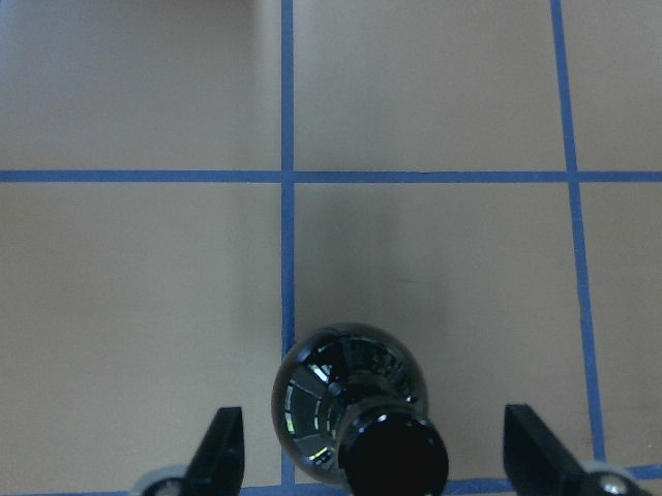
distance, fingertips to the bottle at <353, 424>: 3.6 cm
